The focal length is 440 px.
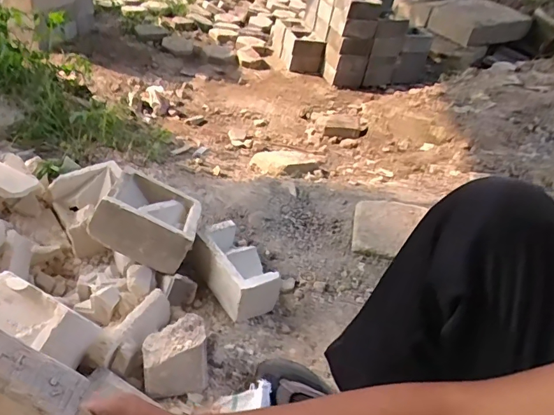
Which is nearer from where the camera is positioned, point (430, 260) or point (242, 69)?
point (430, 260)

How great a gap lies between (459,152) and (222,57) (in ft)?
5.067

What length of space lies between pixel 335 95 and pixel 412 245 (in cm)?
238.2

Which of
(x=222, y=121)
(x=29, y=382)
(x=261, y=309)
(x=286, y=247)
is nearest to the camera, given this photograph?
(x=29, y=382)

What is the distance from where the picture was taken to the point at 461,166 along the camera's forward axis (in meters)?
1.610

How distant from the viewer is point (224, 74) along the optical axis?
2678 mm

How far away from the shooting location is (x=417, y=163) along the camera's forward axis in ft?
5.907

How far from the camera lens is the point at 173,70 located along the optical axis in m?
2.570

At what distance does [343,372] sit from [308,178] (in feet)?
3.591

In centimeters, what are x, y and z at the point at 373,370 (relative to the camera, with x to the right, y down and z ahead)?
(11.2, 19.3, 53.7)

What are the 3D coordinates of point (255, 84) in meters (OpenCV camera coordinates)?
(-0.132, -0.725, 2.620)

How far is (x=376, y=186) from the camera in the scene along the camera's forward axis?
1.429 m

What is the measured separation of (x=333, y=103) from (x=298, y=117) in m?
0.403

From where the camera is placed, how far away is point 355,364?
57.2cm

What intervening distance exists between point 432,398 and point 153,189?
2.548ft

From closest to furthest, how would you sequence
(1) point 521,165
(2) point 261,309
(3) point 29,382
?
(3) point 29,382
(2) point 261,309
(1) point 521,165

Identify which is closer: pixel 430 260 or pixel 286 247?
pixel 430 260

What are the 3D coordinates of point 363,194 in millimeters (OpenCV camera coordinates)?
(252, -39, 1348)

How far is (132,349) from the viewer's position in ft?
2.419

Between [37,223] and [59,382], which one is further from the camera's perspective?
[37,223]

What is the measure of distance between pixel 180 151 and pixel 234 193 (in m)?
0.699

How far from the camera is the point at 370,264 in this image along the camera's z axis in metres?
1.060

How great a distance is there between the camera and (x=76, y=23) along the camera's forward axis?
8.136 ft
